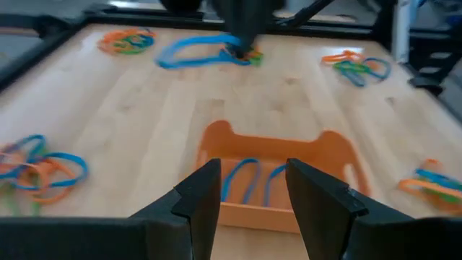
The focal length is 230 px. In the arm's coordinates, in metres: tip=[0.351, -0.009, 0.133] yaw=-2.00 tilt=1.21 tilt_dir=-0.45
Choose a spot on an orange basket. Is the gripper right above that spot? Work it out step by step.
Orange basket: at (328, 154)
Where the gripper would land: below the image
Gap right in the image ~ 0.102 m
Gap up in the image ~ 0.113 m
Image right, in the arm's axes = (cos(yaw), sin(yaw)) = (cos(-2.00), sin(-2.00)) = (-0.416, -0.909)
Image up, in the arm's axes = (-sin(yaw), cos(yaw)) = (0.909, -0.416)
Move = gap right * image right + gap up * image up = 0.102 * (-0.416, -0.909) + 0.113 * (0.909, -0.416) = (0.060, -0.140) m
Goal = tip + move = (0.351, -0.009) + (0.060, -0.140) = (0.411, -0.149) m
Distance to move = sqrt(0.060**2 + (-0.140)**2) = 0.152 m
Lined up (within 0.02 m)? 0.152 >= 0.02, so no
